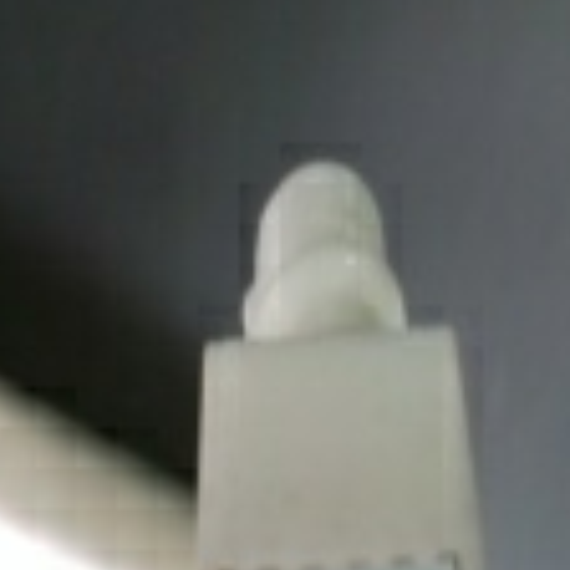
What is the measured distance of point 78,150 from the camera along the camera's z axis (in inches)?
6.96

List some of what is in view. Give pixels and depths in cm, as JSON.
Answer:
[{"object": "leg", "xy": [348, 501], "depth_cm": 8.5}]

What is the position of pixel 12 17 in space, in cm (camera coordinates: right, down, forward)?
(-5.8, -3.2, 17.1)

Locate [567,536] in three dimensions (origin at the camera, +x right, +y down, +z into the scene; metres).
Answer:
(0.070, 0.035, 0.199)

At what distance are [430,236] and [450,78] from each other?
0.021 m

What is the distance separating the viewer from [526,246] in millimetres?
187

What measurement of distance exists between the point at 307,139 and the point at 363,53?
0.016 meters

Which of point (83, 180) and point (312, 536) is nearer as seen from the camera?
point (312, 536)

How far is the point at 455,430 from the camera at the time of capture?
0.289ft

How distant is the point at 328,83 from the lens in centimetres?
17.8

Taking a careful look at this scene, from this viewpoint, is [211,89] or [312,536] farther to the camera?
[211,89]

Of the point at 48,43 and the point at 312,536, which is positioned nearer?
the point at 312,536

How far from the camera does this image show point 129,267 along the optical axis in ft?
0.594

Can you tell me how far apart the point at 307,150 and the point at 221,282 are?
0.085 feet

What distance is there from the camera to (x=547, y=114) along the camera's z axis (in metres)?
0.182

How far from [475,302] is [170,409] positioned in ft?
0.239

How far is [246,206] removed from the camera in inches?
7.12

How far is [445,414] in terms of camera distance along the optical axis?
0.291ft
